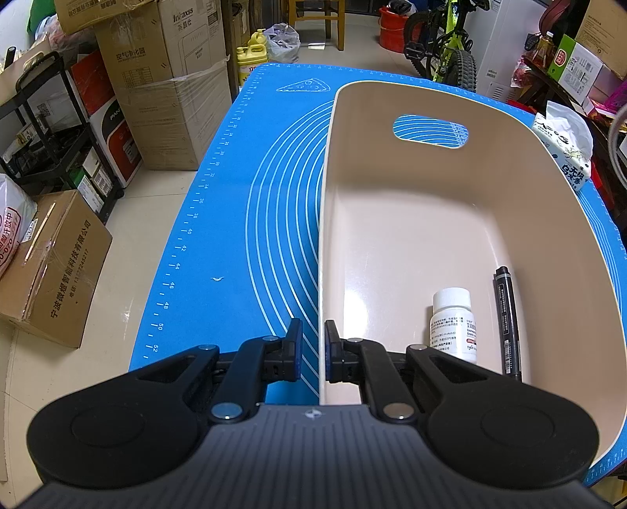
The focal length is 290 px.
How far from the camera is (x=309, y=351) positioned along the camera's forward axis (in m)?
0.217

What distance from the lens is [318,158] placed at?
13.15 inches

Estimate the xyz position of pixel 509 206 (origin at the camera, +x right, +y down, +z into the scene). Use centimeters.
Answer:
(20.5, -5.3, 25.6)

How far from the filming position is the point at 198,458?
4.2 cm

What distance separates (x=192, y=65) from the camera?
27.62 inches

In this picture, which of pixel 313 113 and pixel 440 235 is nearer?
pixel 440 235

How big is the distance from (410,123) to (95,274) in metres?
0.904

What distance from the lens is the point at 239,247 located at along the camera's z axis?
10.51 inches

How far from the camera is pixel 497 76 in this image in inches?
41.44

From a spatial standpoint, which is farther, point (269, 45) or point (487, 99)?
point (269, 45)

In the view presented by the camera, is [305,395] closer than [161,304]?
Yes

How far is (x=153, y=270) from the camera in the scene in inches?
29.43

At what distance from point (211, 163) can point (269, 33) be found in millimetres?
1583

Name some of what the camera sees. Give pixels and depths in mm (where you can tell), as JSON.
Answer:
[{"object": "beige plastic basket", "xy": [411, 219], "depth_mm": 289}, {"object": "blue mat", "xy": [235, 203], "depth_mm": 294}, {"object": "black rack", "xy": [48, 128]}, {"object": "tissue pack", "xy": [564, 149]}, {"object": "white pill bottle", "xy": [453, 325], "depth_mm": 191}, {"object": "black marker", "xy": [508, 320], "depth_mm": 223}]

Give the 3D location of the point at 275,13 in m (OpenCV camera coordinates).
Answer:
(-0.261, -1.642, 1.459)

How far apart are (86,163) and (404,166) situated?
0.931m

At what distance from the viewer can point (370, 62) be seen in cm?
152.3

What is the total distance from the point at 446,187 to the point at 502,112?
10.9 cm
